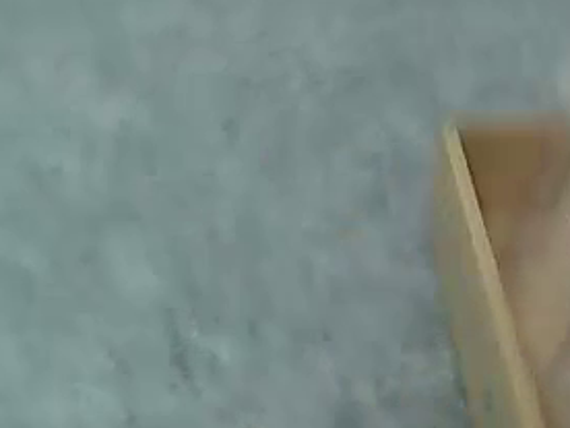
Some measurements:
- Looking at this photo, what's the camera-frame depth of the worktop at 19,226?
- I'd estimate 326mm.
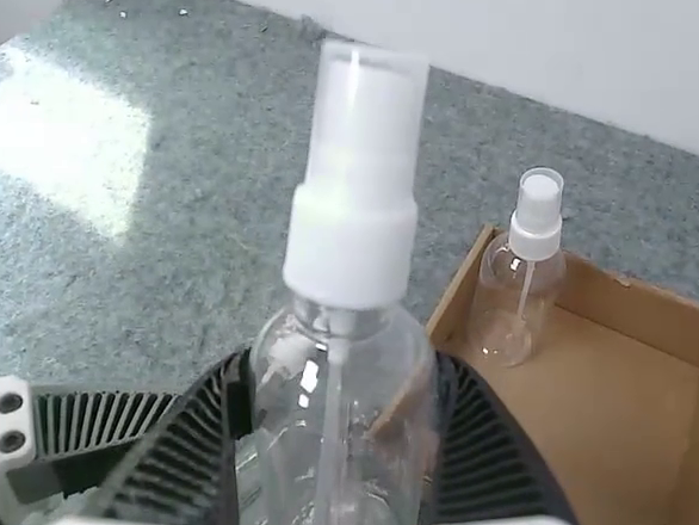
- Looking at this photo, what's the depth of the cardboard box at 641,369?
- I'd estimate 392mm.
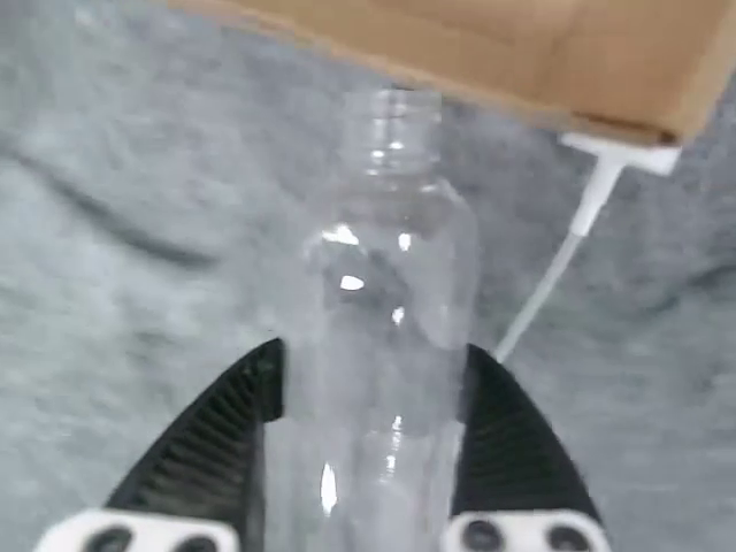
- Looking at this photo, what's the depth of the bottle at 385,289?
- I'd estimate 123mm.
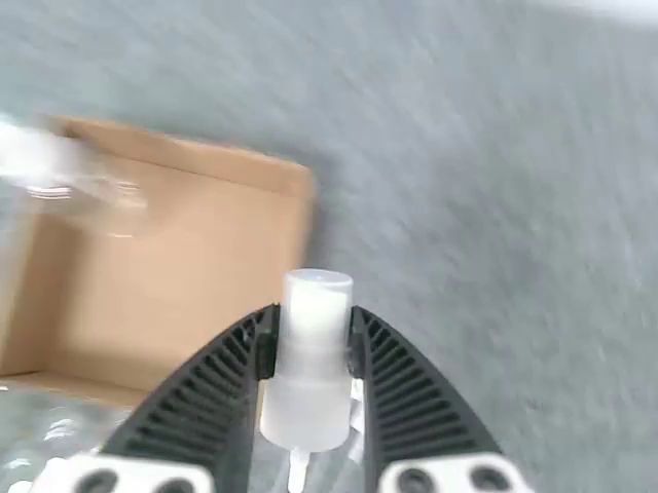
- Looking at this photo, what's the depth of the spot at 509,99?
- I'd estimate 408mm.
